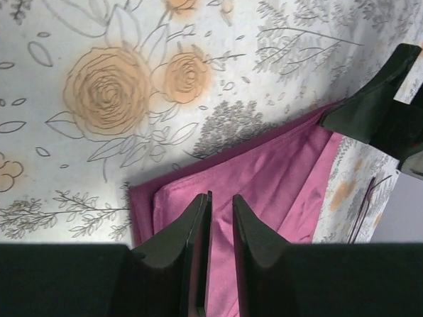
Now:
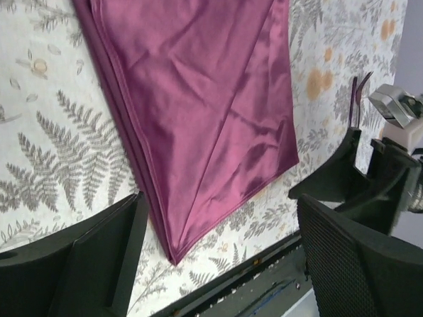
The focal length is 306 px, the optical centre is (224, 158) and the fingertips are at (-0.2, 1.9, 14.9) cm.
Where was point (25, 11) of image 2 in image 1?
[66, 220]
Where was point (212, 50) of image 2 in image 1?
[261, 200]
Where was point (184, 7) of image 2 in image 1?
[247, 172]
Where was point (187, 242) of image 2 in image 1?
out of view
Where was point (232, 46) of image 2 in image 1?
[281, 190]
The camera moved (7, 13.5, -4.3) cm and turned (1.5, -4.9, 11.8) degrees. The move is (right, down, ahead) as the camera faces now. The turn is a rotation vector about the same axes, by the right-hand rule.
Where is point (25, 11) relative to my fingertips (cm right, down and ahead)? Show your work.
Match in image 1: (66, 220)
Lens distortion: small
With the camera's turn undone = (66, 220) rotated by (-1.5, 4.9, -11.8) degrees = (113, 253)
Disparity in y = 253 − 11 = 242 px
Pixels from centre = 253 − 158 = 95 px
Depth = (focal length × move down − pixels from centre × move ahead) / disparity = (306 × 13.5 − 95 × (-4.3)) / 242 = (4131 − (-408.5)) / 242 = 4539.5 / 242 = 18.8 cm
Right of the camera ≈ -12.4 cm
Down from the camera ≈ -9.2 cm
Offset = (right, down, depth) − fingertips = (-12.4, -9.2, 18.8) − (-0.2, 1.9, 14.9) = (-12.2, -11.1, 3.9) cm
Would closing now pinch that exact spot? no
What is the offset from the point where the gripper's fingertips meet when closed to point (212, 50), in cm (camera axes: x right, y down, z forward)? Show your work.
Match in image 1: (261, 200)
Lens distortion: small
With the camera's turn undone = (261, 200) rotated by (-1.5, 4.9, -11.8) degrees = (297, 197)
Disparity in y = 197 − 50 = 147 px
Pixels from centre = 197 − 158 = 39 px
Depth = (focal length × move down − pixels from centre × move ahead) / disparity = (306 × 13.5 − 39 × (-4.3)) / 147 = (4131 − (-167.7)) / 147 = 4298.7 / 147 = 29.2 cm
Right of the camera = (x − centre x) × depth / focal length = (212 − 224) × 29.2 / 306 = -1.1 cm
Down from the camera = (y − centre y) × depth / focal length = (50 − 158) × 29.2 / 306 = -10.3 cm
Offset = (right, down, depth) − fingertips = (-1.1, -10.3, 29.2) − (-0.2, 1.9, 14.9) = (-0.9, -12.2, 14.3) cm
Would closing now pinch that exact spot? no
